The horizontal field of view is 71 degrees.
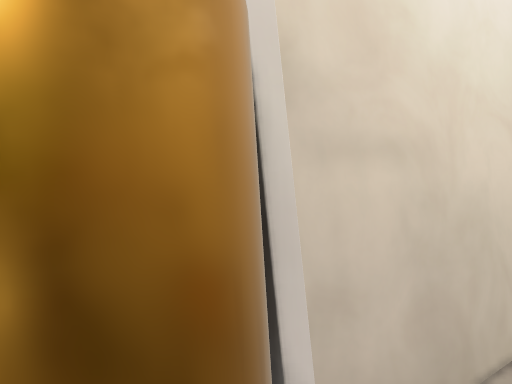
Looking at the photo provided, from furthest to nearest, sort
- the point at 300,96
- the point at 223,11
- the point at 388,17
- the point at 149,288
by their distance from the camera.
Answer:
the point at 388,17, the point at 300,96, the point at 223,11, the point at 149,288

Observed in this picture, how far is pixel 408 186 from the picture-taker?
4.002ft

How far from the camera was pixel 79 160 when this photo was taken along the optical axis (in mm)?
126

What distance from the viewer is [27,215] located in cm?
11.4

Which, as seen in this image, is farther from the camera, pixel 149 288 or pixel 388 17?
pixel 388 17

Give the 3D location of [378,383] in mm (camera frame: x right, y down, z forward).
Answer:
(364, 569, 1071)

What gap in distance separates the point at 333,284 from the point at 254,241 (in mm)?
837

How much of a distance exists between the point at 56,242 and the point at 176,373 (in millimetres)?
75

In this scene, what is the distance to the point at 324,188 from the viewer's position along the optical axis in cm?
101.3

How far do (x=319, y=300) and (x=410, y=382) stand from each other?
0.48 m

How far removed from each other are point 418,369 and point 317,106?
90.9 centimetres

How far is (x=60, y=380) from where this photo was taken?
4.65 inches

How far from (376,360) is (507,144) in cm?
120.2

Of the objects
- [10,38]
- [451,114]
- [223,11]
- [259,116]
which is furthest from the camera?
[451,114]

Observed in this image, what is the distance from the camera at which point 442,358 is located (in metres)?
1.25

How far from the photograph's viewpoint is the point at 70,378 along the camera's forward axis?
4.73 inches

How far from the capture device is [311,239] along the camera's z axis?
97.4 cm

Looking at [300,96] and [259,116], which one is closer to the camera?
[259,116]

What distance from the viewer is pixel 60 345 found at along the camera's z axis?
0.12m

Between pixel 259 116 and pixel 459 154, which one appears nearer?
pixel 259 116

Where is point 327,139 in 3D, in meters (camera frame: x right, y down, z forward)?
(0.205, -0.151, 1.033)

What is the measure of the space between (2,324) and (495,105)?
1.93m

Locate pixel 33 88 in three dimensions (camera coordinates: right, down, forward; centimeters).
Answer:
(-7.2, -3.4, 11.7)
